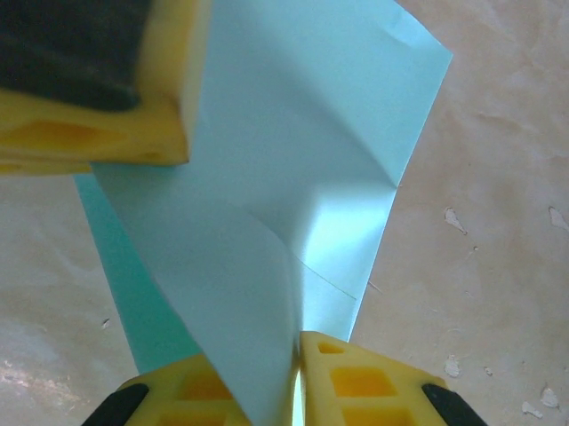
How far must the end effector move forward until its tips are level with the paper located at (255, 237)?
3 centimetres.
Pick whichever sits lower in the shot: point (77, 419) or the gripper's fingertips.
Point (77, 419).
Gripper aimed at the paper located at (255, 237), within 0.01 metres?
No.
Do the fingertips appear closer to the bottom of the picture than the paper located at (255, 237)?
Yes.
